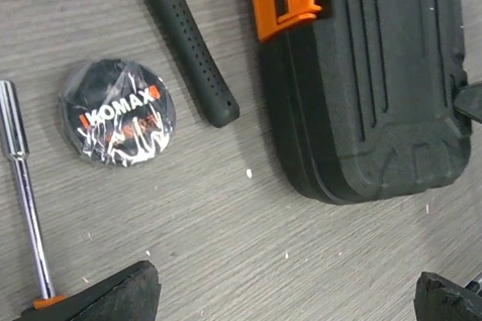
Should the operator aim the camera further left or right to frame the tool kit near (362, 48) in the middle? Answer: right
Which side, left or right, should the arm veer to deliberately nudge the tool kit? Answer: right
